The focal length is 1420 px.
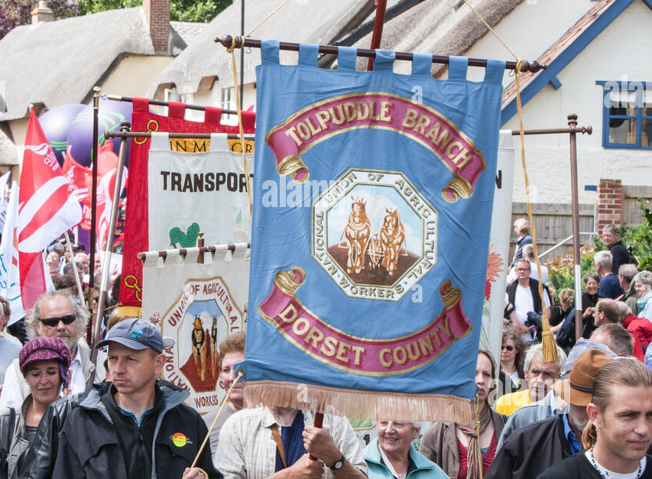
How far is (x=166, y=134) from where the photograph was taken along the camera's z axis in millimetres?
9776

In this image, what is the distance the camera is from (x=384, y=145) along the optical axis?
584 cm

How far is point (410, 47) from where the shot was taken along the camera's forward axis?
109 feet

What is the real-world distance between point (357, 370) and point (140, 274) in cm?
409

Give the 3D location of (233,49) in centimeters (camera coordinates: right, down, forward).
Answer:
(-35, -72, 539)

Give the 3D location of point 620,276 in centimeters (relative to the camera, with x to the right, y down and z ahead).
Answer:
(324, 40, 1573)

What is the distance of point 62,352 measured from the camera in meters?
7.01

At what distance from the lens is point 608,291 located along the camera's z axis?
51.6 feet

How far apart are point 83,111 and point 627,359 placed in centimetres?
2418

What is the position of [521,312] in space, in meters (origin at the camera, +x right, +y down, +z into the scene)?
(2.15, 0.80, 15.67)

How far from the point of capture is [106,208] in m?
15.2

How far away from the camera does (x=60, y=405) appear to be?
18.1 feet

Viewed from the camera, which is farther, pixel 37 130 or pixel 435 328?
pixel 37 130

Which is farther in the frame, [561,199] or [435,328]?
[561,199]

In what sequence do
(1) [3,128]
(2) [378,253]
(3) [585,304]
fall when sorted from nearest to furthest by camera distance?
1. (2) [378,253]
2. (3) [585,304]
3. (1) [3,128]

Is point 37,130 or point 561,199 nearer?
point 37,130

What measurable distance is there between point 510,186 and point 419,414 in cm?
329

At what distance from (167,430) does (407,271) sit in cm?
116

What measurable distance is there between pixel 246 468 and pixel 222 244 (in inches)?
140

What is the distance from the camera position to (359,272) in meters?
5.75

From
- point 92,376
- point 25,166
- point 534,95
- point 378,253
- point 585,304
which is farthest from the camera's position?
point 534,95

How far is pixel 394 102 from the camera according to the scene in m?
5.87

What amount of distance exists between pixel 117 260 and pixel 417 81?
11.1 metres
